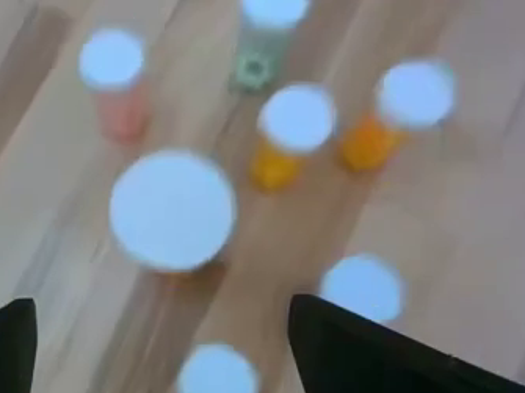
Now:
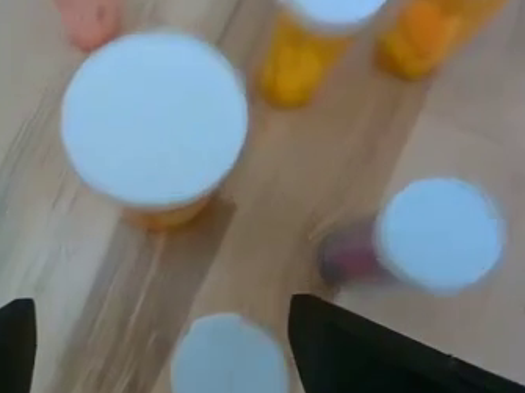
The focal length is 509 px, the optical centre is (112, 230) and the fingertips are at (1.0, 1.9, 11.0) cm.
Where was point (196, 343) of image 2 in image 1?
[198, 364]
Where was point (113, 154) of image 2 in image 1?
[145, 234]
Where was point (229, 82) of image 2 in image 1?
[222, 189]
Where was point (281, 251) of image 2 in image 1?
[262, 299]
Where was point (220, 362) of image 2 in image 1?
[214, 377]
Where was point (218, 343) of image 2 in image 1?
[214, 366]
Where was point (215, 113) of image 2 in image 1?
[210, 212]
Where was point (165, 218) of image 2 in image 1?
[175, 274]
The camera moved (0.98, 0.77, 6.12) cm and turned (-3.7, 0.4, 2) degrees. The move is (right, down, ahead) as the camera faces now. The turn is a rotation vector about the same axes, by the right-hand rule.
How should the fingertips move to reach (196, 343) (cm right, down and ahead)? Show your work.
In image 1: (198, 364)
Lens distortion: small
Corrected for the turn = (198, 364) rotated by (3.7, -0.4, -2) degrees = (197, 326)
Parallax in y = 326 − 343 = -17 px
Pixels from centre = 326 − 230 = 96 px
Depth = (focal length × move down − pixels from centre × move ahead) / parallax = (509 × 0.77 − 96 × 6.12) / (-17) = (391.93 − 587.52) / (-17) = -195.59 / (-17) = 11.5 cm
Right of the camera = (x − centre x) × depth / focal length = (196 − 112) × 11.5 / 509 = 1.9 cm
Down from the camera = (y − centre y) × depth / focal length = (343 − 230) × 11.5 / 509 = 2.6 cm
Offset = (right, down, depth) − fingertips = (1.9, 2.6, 11.5) − (1.0, 1.9, 11.0) = (0.9, 0.7, 0.5) cm
Is that point where the fingertips would close? yes
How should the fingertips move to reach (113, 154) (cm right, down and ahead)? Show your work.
In image 1: (145, 234)
Lens distortion: small
Corrected for the turn = (145, 234) rotated by (3.7, -0.4, -2) degrees = (141, 200)
Parallax in y = 200 − 154 = 46 px
Pixels from centre = 200 − 230 = -30 px
Depth = (focal length × move down − pixels from centre × move ahead) / parallax = (509 × 0.77 − (-30) × 6.12) / 46 = (391.93 − (-183.6)) / 46 = 575.53 / 46 = 12.5 cm
Right of the camera = (x − centre x) × depth / focal length = (113 − 112) × 12.5 / 509 = 0.0 cm
Down from the camera = (y − centre y) × depth / focal length = (154 − 230) × 12.5 / 509 = -1.9 cm
Offset = (right, down, depth) − fingertips = (0.0, -1.9, 12.5) − (1.0, 1.9, 11.0) = (-1.0, -3.8, 1.5) cm
Is that point where the fingertips would close? no
